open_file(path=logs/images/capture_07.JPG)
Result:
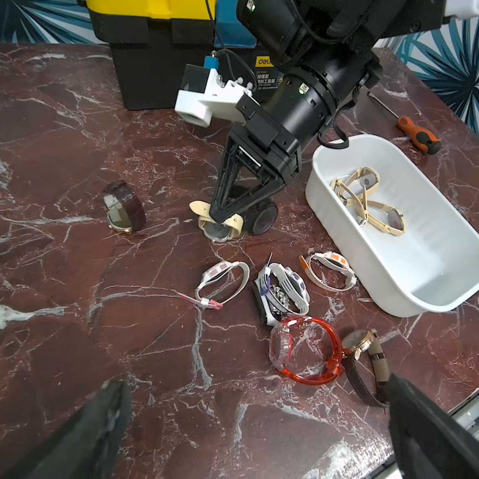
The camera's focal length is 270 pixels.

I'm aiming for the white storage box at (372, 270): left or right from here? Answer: Right
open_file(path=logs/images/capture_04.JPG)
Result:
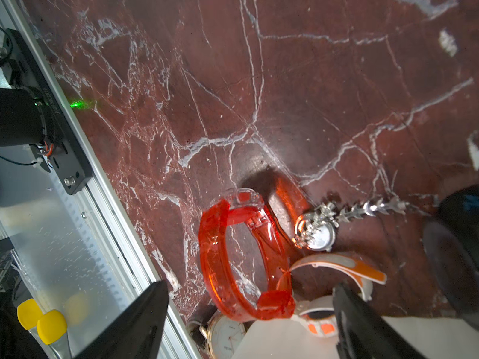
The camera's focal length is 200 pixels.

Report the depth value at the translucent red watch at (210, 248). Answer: ~11.3 centimeters
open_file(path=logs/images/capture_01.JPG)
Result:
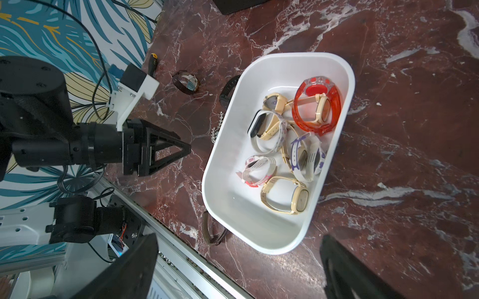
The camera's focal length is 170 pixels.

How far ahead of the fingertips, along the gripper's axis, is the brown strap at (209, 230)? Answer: ~15.9 centimeters
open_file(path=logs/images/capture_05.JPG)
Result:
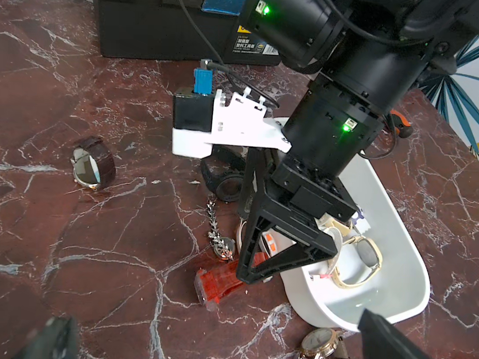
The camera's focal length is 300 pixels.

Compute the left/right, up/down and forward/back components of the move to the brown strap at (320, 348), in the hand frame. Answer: Right 10.0 centimeters, down 19.4 centimeters and forward 11.6 centimeters
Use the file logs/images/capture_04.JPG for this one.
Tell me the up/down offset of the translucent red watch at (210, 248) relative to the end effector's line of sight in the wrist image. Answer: Up 0.4 centimeters
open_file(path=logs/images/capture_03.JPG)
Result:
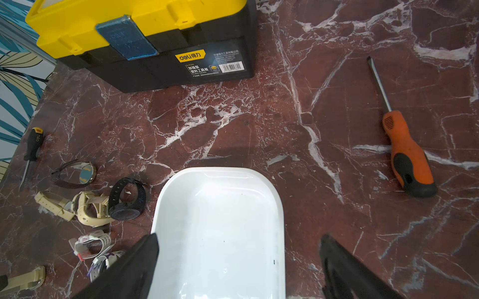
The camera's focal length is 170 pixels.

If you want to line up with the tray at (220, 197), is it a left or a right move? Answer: Left
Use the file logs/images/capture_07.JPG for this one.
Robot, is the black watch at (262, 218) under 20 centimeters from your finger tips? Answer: No
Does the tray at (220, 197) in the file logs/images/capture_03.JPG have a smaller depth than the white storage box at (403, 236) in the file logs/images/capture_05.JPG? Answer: Yes
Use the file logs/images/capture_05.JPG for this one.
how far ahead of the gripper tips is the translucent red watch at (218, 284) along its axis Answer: ~13.8 centimeters
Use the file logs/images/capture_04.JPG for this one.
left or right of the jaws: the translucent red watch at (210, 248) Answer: Left
